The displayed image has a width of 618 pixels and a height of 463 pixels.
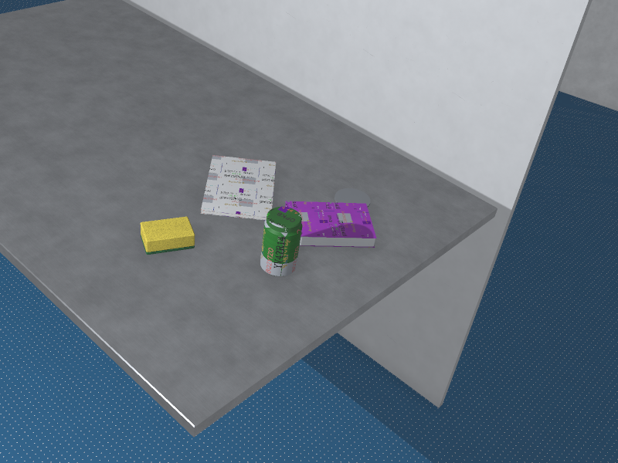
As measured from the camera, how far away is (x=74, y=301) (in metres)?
1.346

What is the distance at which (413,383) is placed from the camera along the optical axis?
2.343 metres

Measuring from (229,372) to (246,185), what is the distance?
1.832 ft

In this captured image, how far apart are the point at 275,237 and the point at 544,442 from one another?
133.2 cm

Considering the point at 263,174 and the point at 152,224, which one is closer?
the point at 152,224

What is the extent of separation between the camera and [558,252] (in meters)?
3.038

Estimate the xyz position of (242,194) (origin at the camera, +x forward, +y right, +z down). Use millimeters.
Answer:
(1660, -153, -84)

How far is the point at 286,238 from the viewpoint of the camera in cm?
140.2

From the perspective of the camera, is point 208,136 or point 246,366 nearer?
point 246,366

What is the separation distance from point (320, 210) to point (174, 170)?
0.374 meters

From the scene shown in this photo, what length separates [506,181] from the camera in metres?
1.801

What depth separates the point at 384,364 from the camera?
2.407 m

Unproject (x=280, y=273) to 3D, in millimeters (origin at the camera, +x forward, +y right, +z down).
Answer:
(1458, -57, 85)

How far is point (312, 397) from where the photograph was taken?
7.478 feet

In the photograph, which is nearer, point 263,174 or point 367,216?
point 367,216

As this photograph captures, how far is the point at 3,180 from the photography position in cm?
160.9

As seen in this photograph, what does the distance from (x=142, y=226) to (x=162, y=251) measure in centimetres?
6.6
